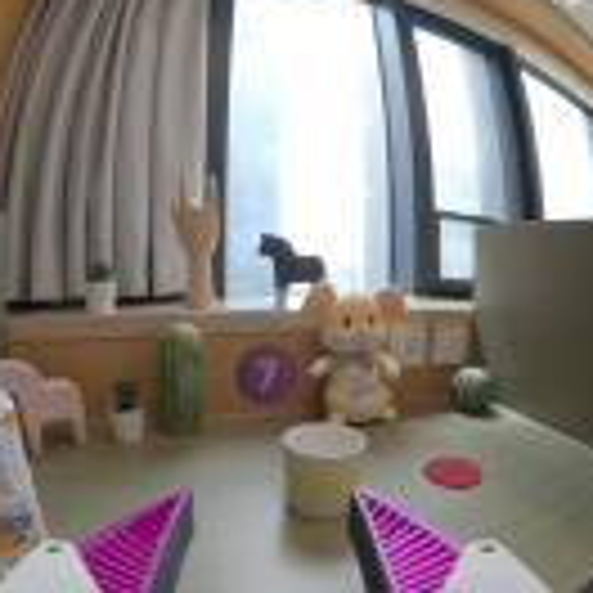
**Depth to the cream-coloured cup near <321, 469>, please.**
15.0 in.

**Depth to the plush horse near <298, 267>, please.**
31.8 in.

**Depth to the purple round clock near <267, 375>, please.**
28.8 in.

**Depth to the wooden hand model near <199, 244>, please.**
30.7 in.

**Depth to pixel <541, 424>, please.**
25.1 in.

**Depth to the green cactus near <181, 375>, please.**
23.6 in.

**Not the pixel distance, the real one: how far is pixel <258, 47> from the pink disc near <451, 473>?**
59.2 in.

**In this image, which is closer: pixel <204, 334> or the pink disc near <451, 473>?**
The pink disc near <451, 473>.

